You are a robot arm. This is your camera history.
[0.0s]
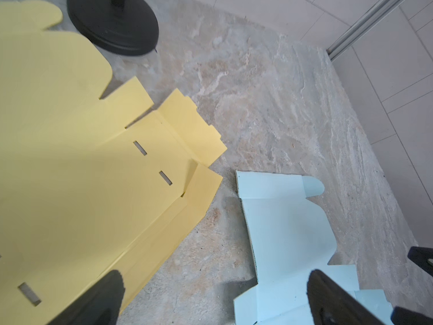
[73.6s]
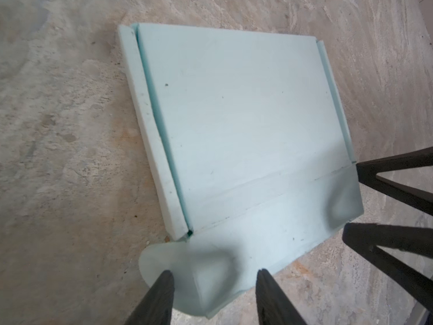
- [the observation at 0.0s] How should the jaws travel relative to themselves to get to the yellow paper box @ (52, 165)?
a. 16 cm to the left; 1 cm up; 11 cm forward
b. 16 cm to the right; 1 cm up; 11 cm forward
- a.
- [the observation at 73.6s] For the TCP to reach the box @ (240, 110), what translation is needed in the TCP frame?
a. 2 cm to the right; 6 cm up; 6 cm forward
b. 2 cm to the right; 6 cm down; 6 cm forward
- a.
